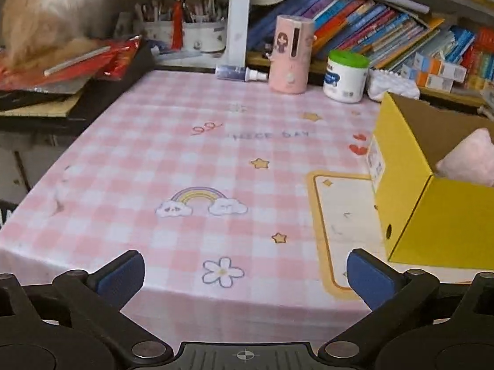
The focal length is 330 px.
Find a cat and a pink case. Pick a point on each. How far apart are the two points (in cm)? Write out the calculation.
Cat: at (55, 7), depth ~ 56.2 cm
Pink case: at (290, 57), depth ~ 65.7 cm
Difference across the image ~ 52.1 cm
Depth difference = 65.7 - 56.2 = 9.5 cm
Straight-line distance = sqrt(difference across the image**2 + depth difference**2) = sqrt(52.1**2 + 9.5**2) = 53.0 cm
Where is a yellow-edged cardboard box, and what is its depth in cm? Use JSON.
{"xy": [435, 220], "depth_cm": 29.1}
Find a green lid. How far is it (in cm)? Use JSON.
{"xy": [347, 59], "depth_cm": 65.0}
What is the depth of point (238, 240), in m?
0.349
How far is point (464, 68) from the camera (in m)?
0.734
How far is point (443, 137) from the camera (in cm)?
45.0
